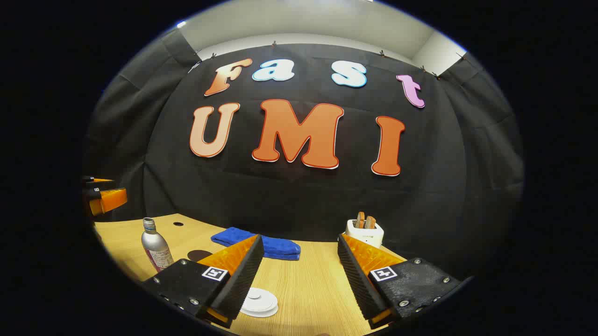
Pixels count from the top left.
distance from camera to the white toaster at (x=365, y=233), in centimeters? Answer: 38 cm
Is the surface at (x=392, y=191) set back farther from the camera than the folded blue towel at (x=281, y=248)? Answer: yes
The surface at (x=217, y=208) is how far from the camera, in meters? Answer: 0.59 m
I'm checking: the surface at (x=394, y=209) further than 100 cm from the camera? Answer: no
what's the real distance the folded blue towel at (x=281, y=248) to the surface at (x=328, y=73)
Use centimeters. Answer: 91 cm
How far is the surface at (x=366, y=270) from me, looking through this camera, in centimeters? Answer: 7 cm
